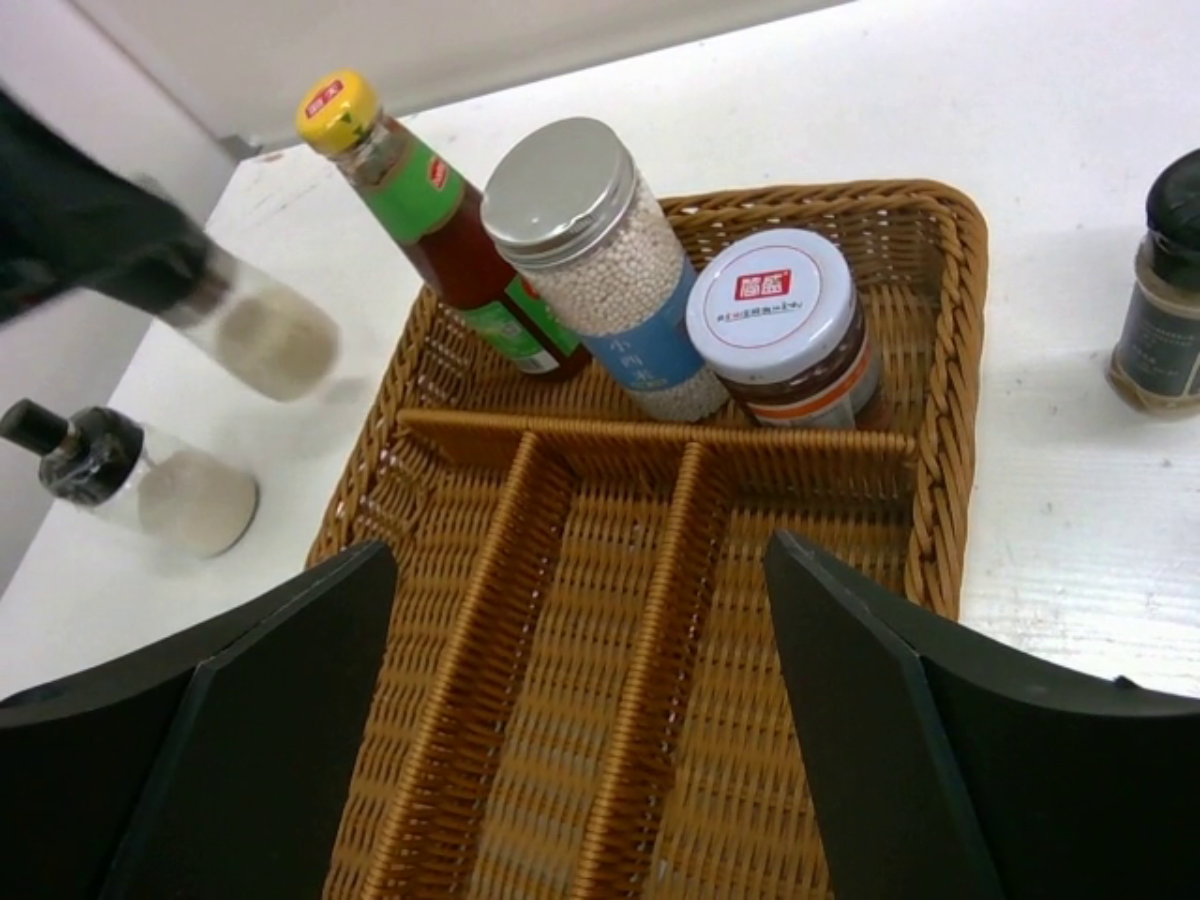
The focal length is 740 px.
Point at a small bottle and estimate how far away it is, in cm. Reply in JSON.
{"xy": [147, 482], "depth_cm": 43.7}
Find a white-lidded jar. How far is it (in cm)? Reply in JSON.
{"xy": [777, 323], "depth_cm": 26.1}
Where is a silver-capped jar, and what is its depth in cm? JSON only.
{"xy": [572, 214], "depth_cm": 25.2}
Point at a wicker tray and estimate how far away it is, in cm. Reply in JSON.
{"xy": [582, 735], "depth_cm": 32.6}
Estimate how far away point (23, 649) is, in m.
0.546
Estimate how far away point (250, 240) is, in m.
0.676
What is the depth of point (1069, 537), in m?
0.284
